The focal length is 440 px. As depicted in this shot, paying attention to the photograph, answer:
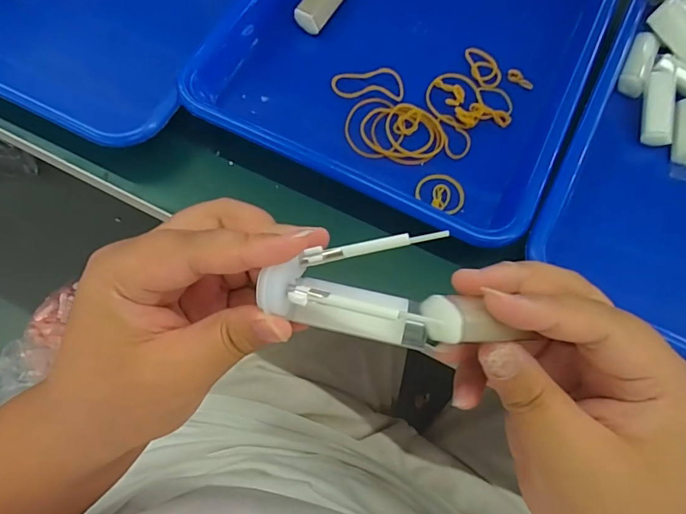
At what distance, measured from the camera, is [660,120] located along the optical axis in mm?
307

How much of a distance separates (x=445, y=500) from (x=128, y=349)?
0.341 m

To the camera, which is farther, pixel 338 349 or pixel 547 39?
pixel 338 349

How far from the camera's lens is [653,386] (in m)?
0.168

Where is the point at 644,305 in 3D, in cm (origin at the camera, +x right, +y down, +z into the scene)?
(23.2, 3.8, 33.5)

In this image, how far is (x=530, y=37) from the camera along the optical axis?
13.50 inches

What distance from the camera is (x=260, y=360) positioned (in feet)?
1.489

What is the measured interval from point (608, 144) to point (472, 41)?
5.22 inches

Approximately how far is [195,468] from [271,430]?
0.240ft

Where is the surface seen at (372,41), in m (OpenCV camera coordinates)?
(0.023, -0.168, 0.352)

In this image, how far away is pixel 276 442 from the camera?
40.6 centimetres

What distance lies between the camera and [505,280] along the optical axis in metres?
0.182

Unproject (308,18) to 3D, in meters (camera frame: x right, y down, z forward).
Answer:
(-0.026, -0.176, 0.337)

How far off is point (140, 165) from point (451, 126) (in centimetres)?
22.4

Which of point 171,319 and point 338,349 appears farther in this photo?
point 338,349

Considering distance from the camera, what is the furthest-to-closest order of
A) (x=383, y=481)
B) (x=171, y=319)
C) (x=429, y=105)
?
(x=383, y=481) > (x=429, y=105) > (x=171, y=319)

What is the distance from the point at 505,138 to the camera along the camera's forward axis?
0.320m

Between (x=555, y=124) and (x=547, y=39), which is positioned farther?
(x=547, y=39)

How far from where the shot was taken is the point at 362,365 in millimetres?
480

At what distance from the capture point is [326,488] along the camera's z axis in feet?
1.127

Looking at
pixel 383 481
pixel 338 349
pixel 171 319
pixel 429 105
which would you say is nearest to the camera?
pixel 171 319

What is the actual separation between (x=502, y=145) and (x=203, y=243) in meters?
0.232

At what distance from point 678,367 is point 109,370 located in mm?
230
